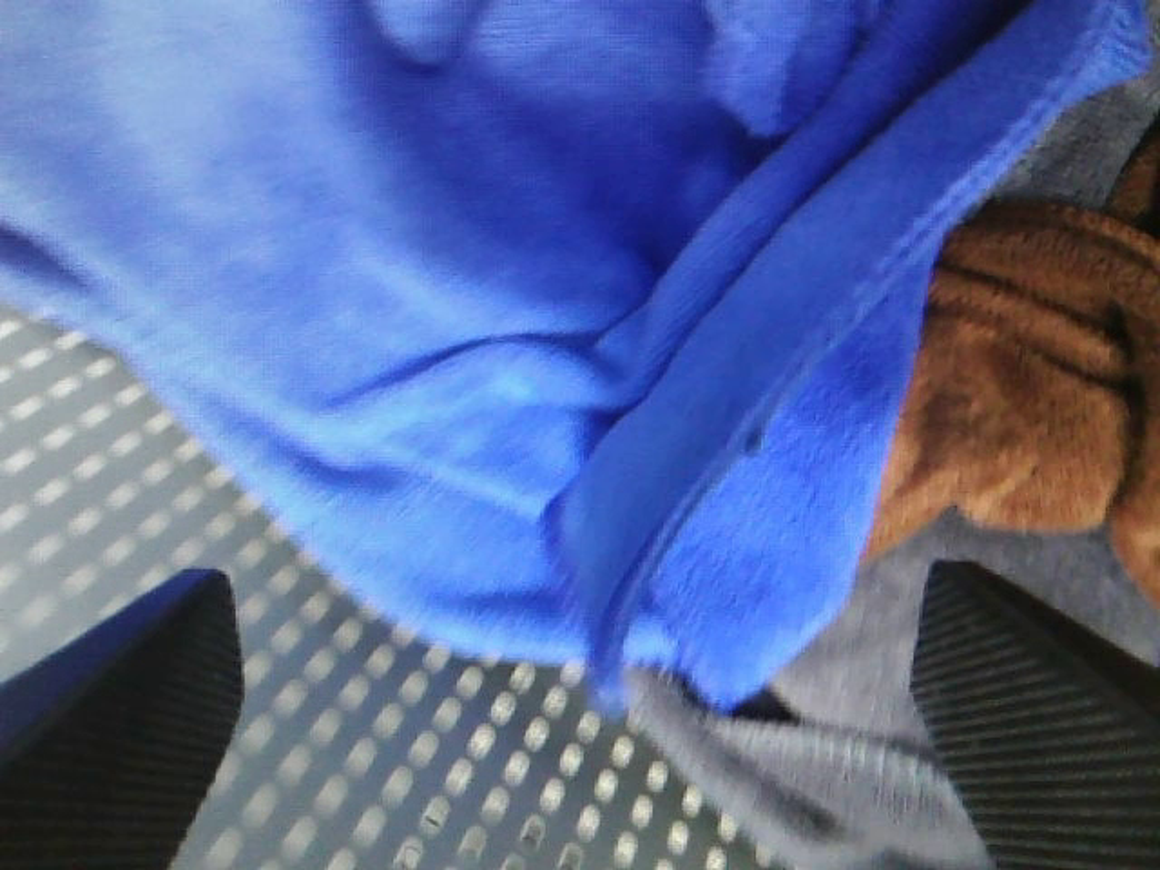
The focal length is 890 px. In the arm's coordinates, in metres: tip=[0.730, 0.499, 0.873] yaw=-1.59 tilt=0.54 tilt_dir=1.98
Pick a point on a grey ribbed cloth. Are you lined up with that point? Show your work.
Grey ribbed cloth: pixel (816, 763)
Going straight down, the gripper lands at: (584, 618)
Gap right in the picture ~ 0.030 m
Gap up in the picture ~ -0.077 m
Picture right, in the arm's axes = (cos(yaw), sin(yaw)) = (cos(-1.59), sin(-1.59)) = (-0.019, -1.000)
Picture up, in the arm's axes = (-sin(yaw), cos(yaw)) = (1.000, -0.019)
Move = gap right * picture right + gap up * picture up = 0.030 * (-0.019, -1.000) + (-0.077) * (1.000, -0.019) = (-0.078, -0.029) m
Goal = tip + move = (0.730, 0.499) + (-0.078, -0.029) = (0.652, 0.470) m
Length of the move = sqrt((-0.078)**2 + (-0.029)**2) = 0.083 m
Lined up (within 0.02 m)? 0.083 >= 0.02, so no
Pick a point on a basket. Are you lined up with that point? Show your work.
Basket: pixel (363, 724)
Going straight down, the gripper lands at: (584, 618)
Gap right in the picture ~ -0.062 m
Gap up in the picture ~ -0.081 m
Picture right, in the arm's axes = (cos(yaw), sin(yaw)) = (cos(-1.59), sin(-1.59)) = (-0.019, -1.000)
Picture up, in the arm's axes = (-sin(yaw), cos(yaw)) = (1.000, -0.019)
Move = gap right * picture right + gap up * picture up = -0.062 * (-0.019, -1.000) + (-0.081) * (1.000, -0.019) = (-0.080, 0.064) m
Goal = tip + move = (0.730, 0.499) + (-0.080, 0.064) = (0.650, 0.563) m
Length of the move = sqrt((-0.080)**2 + 0.064**2) = 0.102 m
Lined up (within 0.02 m)? 0.102 >= 0.02, so no
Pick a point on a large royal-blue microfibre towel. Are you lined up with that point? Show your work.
Large royal-blue microfibre towel: pixel (455, 274)
Going straight down, the gripper lands at: (584, 618)
Gap right in the picture ~ -0.057 m
Gap up in the picture ~ 0.016 m
Picture right, in the arm's axes = (cos(yaw), sin(yaw)) = (cos(-1.59), sin(-1.59)) = (-0.019, -1.000)
Picture up, in the arm's axes = (-sin(yaw), cos(yaw)) = (1.000, -0.019)
Move = gap right * picture right + gap up * picture up = -0.057 * (-0.019, -1.000) + 0.016 * (1.000, -0.019) = (0.017, 0.057) m
Goal = tip + move = (0.730, 0.499) + (0.017, 0.057) = (0.747, 0.556) m
Length of the move = sqrt(0.017**2 + 0.057**2) = 0.059 m
Lined up (within 0.02 m)? 0.059 >= 0.02, so no
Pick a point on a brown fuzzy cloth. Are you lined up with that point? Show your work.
Brown fuzzy cloth: pixel (1034, 363)
Going straight down, the gripper lands at: (584, 618)
Gap right in the picture ~ 0.046 m
Gap up in the picture ~ 0.012 m
Picture right, in the arm's axes = (cos(yaw), sin(yaw)) = (cos(-1.59), sin(-1.59)) = (-0.019, -1.000)
Picture up, in the arm's axes = (-sin(yaw), cos(yaw)) = (1.000, -0.019)
Move = gap right * picture right + gap up * picture up = 0.046 * (-0.019, -1.000) + 0.012 * (1.000, -0.019) = (0.011, -0.046) m
Goal = tip + move = (0.730, 0.499) + (0.011, -0.046) = (0.741, 0.453) m
Length of the move = sqrt(0.011**2 + (-0.046)**2) = 0.047 m
Lined up (within 0.02 m)? 0.047 >= 0.02, so no
